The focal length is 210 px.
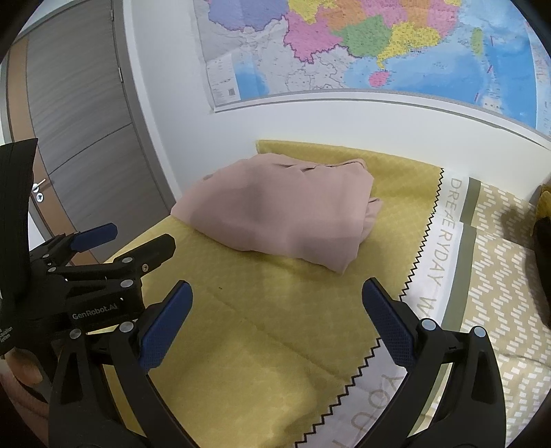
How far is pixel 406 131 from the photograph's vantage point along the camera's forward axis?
276 millimetres

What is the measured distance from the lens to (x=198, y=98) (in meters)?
0.61

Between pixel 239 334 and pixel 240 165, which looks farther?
pixel 240 165

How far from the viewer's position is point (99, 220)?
0.86 m

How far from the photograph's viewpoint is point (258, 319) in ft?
0.65

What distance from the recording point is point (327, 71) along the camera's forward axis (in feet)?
1.02

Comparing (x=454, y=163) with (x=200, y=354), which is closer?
(x=200, y=354)

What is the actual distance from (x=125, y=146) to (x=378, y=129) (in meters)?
1.19

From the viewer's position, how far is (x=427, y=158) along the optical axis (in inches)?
10.70

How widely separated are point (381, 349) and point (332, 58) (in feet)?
1.42

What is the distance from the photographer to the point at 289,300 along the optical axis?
0.689 ft

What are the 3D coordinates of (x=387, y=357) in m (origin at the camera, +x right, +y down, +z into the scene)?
(0.092, 0.112, 0.137)

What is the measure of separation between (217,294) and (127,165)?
3.637 ft

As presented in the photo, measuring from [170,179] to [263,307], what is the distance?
1177mm

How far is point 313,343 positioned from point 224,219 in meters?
0.19

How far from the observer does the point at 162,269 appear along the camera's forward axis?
0.28m

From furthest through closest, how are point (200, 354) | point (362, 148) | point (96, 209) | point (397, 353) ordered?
point (96, 209) → point (362, 148) → point (200, 354) → point (397, 353)

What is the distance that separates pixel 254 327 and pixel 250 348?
24 millimetres

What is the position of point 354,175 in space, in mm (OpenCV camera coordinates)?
(112, -72, 294)

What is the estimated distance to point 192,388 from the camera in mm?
139

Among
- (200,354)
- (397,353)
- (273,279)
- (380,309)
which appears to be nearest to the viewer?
(397,353)

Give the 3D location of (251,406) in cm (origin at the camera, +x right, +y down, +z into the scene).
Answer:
(-2.1, 14.6, 12.5)

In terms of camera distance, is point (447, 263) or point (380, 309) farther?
point (447, 263)
